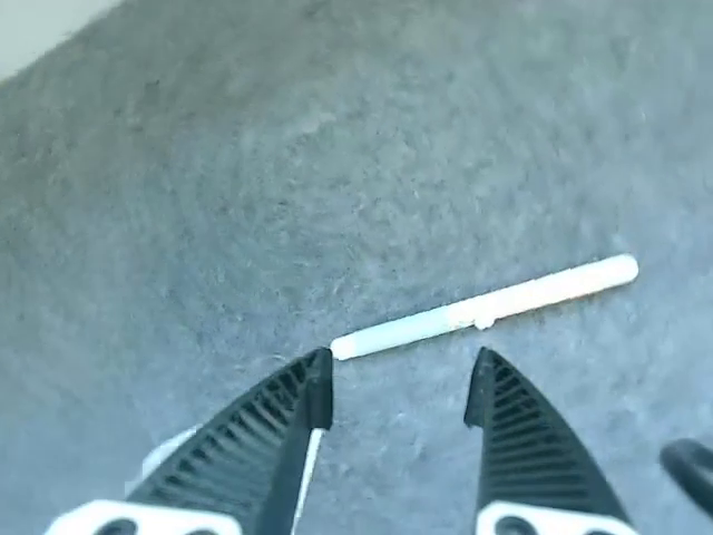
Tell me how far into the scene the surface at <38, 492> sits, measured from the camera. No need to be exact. About 33 centimeters
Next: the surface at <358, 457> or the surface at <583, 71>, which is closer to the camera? The surface at <583, 71>
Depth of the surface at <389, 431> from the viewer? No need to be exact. About 25 centimeters
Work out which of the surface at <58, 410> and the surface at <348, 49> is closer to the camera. The surface at <348, 49>
